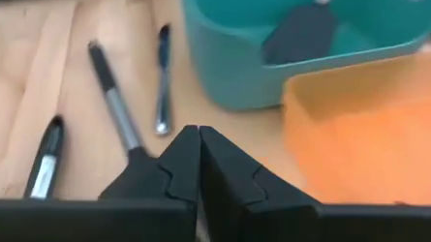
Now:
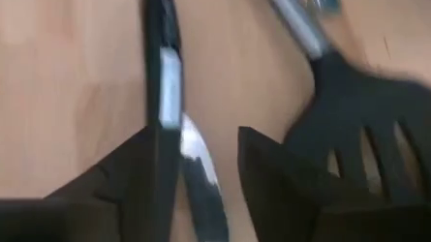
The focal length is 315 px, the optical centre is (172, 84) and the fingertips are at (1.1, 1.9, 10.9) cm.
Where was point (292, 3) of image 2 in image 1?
[128, 127]
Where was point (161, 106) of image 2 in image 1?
[33, 187]
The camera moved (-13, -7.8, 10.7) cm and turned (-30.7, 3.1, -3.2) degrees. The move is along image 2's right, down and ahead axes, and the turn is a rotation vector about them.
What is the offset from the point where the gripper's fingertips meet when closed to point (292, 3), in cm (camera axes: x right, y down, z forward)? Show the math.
Match in image 1: (128, 127)
Lens distortion: small
Without the rotation = (128, 127) rotated by (30.7, -3.1, 3.2) degrees = (108, -53)
Disparity in x = 108 - 292 = -184 px
Pixels from centre = 108 - 172 = -64 px
Depth = (focal length * move right - pixels from centre * move ahead) / disparity = (315 * (-13) - (-64) * 10.7) / (-184) = (-4095 - (-684.8)) / (-184) = -3410.2 / (-184) = 18.5 cm
Right of the camera: about 7.2 cm
Down from the camera: about -4.9 cm
From the fingertips = (right, down, depth) - fingertips = (7.2, -4.9, 18.5) - (1.1, 1.9, 10.9) = (6.1, -6.8, 7.6) cm
Would closing now pinch that exact spot? no
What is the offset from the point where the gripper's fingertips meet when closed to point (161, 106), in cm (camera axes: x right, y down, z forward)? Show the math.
Match in image 1: (33, 187)
Lens distortion: small
Without the rotation = (33, 187) rotated by (30.7, -3.1, 3.2) degrees = (14, 6)
Disparity in x = 14 - 161 = -147 px
Pixels from centre = 14 - 172 = -158 px
Depth = (focal length * move right - pixels from centre * move ahead) / disparity = (315 * (-13) - (-158) * 10.7) / (-147) = (-4095 - (-1690.6)) / (-147) = -2404.4 / (-147) = 16.4 cm
Right of the camera = (x - centre x) * depth / focal length = (161 - 172) * 16.4 / 315 = -0.6 cm
Down from the camera = (y - centre y) * depth / focal length = (106 - 84) * 16.4 / 315 = 1.1 cm
From the fingertips = (right, down, depth) - fingertips = (-0.6, 1.1, 16.4) - (1.1, 1.9, 10.9) = (-1.7, -0.8, 5.5) cm
Would closing now pinch that exact spot? no
